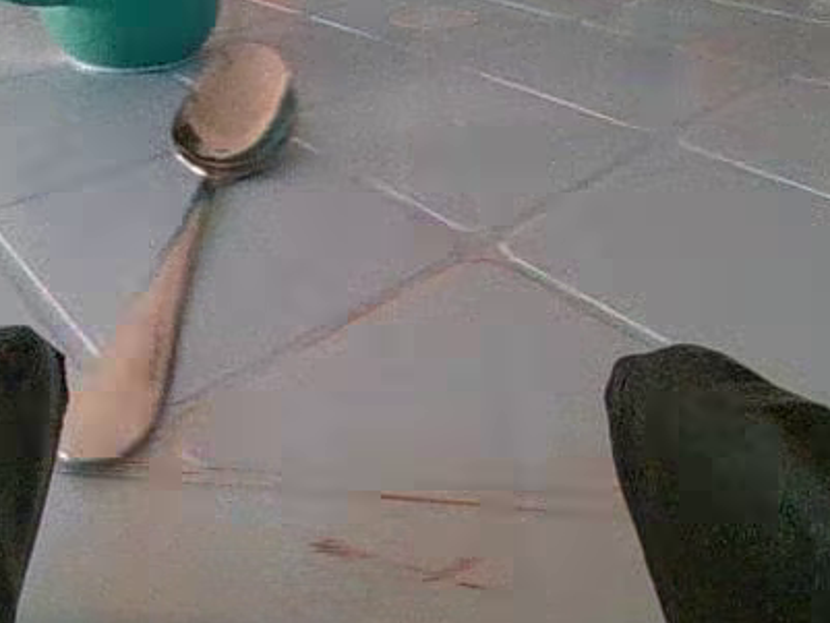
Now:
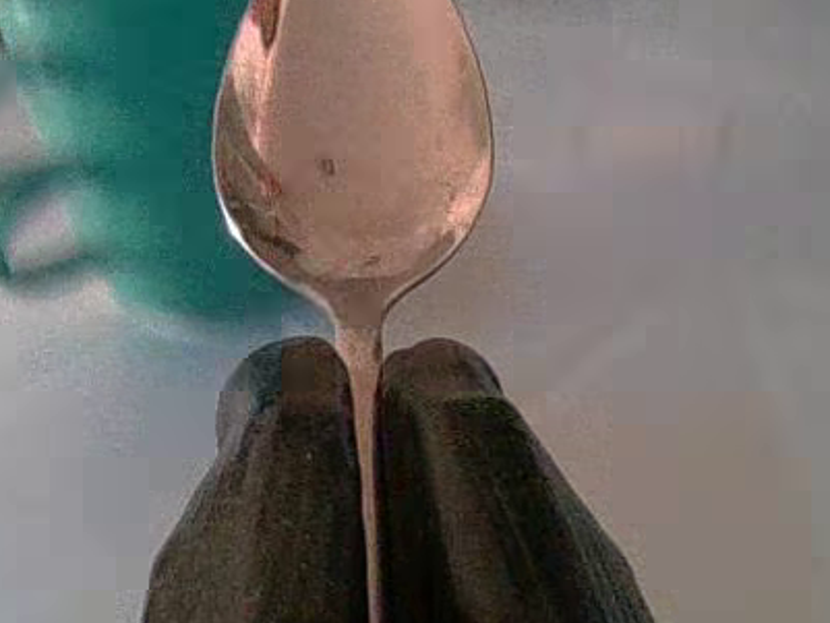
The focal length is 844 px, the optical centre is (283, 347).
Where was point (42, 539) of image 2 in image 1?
[22, 134]
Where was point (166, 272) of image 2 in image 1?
[109, 9]
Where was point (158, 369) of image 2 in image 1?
[95, 83]
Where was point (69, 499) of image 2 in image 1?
[38, 123]
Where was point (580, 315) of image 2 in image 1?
[368, 77]
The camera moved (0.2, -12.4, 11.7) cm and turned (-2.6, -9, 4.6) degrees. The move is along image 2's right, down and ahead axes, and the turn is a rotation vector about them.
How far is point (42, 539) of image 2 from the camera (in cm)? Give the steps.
Same point in image 1: (22, 134)
Lens distortion: small
With the camera's turn undone = (22, 134) rotated by (2.6, 9, -4.6) degrees = (142, 117)
Disparity in y = 117 - 539 = -422 px
Pixels from centre = 117 - 347 = -230 px
Depth = (focal length * move down - pixels from centre * move ahead) / disparity = (844 * (-12.4) - (-230) * 11.7) / (-422) = (-10465.6 - (-2691)) / (-422) = -7774.6 / (-422) = 18.4 cm
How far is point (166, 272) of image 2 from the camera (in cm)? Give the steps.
Same point in image 1: (109, 9)
Lens distortion: small
With the camera's turn undone = (109, 9) rotated by (2.6, 9, -4.6) degrees = (214, -18)
Disparity in y = -18 - 272 = -290 px
Pixels from centre = -18 - 347 = -365 px
Depth = (focal length * move down - pixels from centre * move ahead) / disparity = (844 * (-12.4) - (-365) * 11.7) / (-290) = (-10465.6 - (-4270.5)) / (-290) = -6195.1 / (-290) = 21.4 cm
